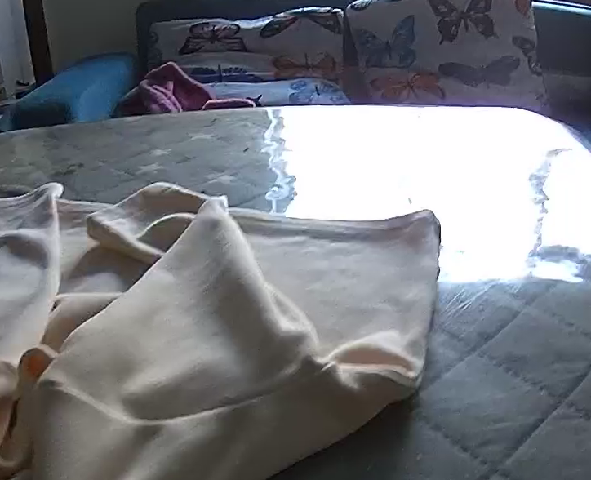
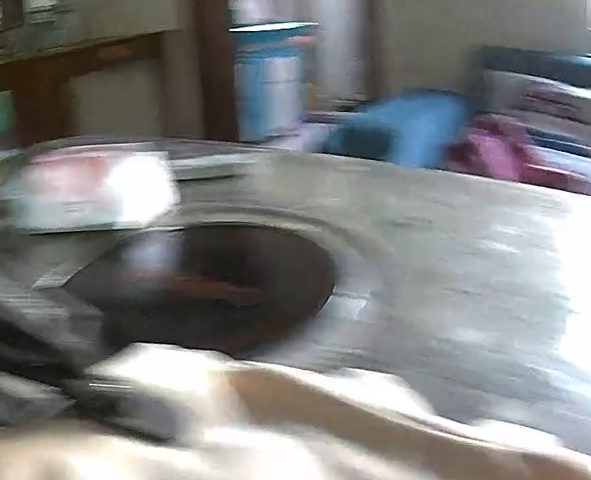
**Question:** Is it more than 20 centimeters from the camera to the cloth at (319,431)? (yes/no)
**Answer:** yes

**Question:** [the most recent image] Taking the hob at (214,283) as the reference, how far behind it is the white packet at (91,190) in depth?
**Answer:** 8.1 centimeters

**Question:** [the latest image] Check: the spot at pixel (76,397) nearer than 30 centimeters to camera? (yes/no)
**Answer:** yes

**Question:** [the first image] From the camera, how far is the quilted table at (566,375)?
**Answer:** 26.8 centimeters

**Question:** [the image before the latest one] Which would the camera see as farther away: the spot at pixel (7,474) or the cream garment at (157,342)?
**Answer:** the cream garment at (157,342)

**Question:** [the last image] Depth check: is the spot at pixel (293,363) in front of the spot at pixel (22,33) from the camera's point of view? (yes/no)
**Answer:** yes

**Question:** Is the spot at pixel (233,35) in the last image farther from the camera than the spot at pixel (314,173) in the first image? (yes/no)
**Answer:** yes

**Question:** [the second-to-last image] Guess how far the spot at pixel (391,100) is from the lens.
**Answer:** 185.5 centimeters

